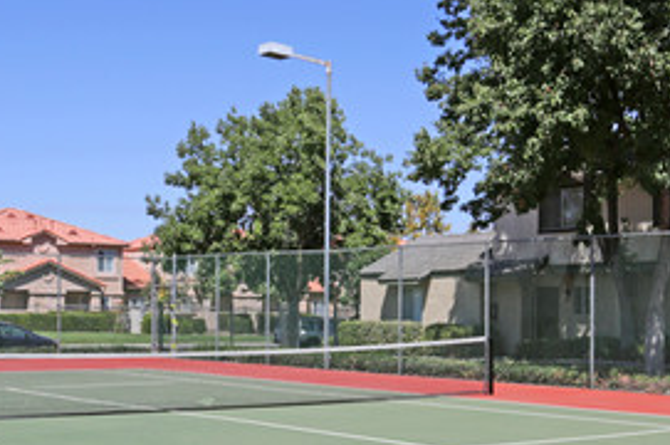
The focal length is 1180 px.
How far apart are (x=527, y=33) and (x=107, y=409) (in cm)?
1193

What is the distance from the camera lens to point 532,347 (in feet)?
107

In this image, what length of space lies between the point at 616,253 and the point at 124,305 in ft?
62.8

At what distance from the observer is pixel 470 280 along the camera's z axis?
4055 cm

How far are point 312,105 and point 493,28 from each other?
26.9m

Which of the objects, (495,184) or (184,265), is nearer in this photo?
(495,184)

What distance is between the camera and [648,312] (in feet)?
88.5

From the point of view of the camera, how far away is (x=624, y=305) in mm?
29575

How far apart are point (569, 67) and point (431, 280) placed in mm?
19026

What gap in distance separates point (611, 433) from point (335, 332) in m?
18.3

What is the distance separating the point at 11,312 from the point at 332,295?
11088mm

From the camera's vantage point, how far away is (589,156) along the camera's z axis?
26988 millimetres

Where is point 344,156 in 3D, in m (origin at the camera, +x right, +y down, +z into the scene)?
(0.48, -2.93, 53.09)

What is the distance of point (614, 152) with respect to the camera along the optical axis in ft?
90.8

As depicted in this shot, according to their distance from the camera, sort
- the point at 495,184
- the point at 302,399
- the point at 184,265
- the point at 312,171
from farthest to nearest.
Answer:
1. the point at 312,171
2. the point at 184,265
3. the point at 495,184
4. the point at 302,399

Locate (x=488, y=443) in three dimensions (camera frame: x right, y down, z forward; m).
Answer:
(2.05, 2.96, 15.63)

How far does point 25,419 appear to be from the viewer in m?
18.8

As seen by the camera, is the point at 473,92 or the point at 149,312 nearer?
the point at 473,92

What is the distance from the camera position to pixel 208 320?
124 feet

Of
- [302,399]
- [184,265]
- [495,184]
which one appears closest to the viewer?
[302,399]

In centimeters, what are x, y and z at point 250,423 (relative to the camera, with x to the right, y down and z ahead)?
(-128, 309, 1808)

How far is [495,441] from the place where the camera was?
16.0m

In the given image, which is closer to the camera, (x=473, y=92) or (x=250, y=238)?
(x=473, y=92)
